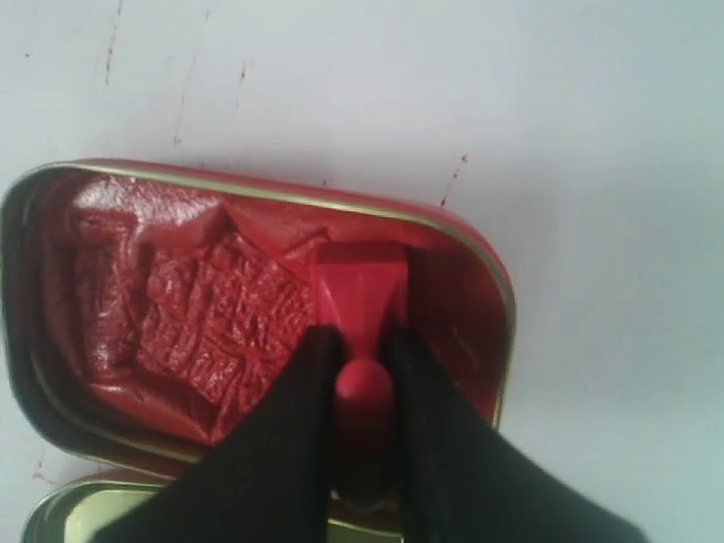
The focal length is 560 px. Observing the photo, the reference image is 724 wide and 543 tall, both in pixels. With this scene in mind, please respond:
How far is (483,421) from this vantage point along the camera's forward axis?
83mm

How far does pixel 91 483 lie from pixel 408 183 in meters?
0.138

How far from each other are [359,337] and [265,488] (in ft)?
0.158

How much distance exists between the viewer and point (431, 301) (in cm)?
14.9

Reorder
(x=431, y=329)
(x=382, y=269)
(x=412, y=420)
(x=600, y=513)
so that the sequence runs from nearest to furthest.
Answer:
1. (x=600, y=513)
2. (x=412, y=420)
3. (x=382, y=269)
4. (x=431, y=329)

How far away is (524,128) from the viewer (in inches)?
6.85

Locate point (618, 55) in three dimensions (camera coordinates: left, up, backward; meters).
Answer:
(-0.079, 0.059, -0.173)

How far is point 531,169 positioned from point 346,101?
62 millimetres

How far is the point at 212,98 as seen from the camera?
0.538ft

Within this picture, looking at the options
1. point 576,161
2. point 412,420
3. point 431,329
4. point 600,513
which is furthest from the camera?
point 576,161

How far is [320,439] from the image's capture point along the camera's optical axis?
8.6 cm

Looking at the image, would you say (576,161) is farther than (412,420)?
Yes

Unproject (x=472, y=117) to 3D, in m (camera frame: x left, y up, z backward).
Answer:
(-0.034, 0.040, -0.172)

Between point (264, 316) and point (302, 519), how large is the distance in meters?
0.105

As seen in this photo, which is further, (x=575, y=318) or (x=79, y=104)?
(x=575, y=318)

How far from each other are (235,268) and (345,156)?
4.7 cm

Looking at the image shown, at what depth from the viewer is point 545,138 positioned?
175mm

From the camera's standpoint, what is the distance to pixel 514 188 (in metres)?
0.177

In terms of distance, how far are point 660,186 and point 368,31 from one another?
10.5cm

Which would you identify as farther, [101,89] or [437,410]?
[101,89]

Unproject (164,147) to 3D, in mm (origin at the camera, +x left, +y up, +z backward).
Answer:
(57, 29, -165)

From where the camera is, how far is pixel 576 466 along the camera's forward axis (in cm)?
19.6

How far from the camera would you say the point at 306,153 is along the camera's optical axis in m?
0.169
